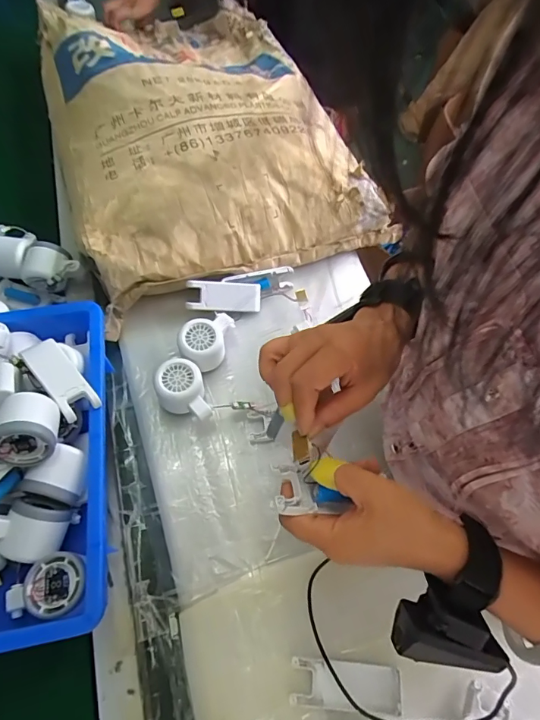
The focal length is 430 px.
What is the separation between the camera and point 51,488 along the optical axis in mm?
432

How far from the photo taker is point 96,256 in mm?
558

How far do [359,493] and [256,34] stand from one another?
3.297 feet

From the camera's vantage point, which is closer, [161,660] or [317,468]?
[317,468]

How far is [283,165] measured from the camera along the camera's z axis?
0.608 metres

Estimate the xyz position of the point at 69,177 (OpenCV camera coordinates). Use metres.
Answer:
(-0.307, -0.279, 0.670)

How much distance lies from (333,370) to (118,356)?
1.199ft

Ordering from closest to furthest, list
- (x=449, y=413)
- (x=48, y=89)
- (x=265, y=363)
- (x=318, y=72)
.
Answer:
(x=449, y=413), (x=265, y=363), (x=48, y=89), (x=318, y=72)

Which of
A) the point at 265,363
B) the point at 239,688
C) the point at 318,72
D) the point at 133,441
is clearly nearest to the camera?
the point at 265,363

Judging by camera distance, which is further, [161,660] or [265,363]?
[161,660]

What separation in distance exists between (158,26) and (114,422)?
90.4 centimetres

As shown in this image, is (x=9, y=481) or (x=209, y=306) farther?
(x=209, y=306)

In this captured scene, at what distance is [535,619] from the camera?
0.899ft

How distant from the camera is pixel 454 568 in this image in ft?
0.910

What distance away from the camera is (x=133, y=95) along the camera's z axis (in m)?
0.649

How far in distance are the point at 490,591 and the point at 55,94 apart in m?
0.861

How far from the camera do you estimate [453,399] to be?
0.995 ft

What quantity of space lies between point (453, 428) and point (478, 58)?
1981mm

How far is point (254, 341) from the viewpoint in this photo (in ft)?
1.978

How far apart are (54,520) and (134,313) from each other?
11.08 inches

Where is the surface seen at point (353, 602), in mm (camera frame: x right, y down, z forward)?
(86, 252, 437)

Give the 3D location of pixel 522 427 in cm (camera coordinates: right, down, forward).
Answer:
(15.3, 4.1, 25.7)

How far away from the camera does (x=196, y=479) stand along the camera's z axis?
0.508 metres
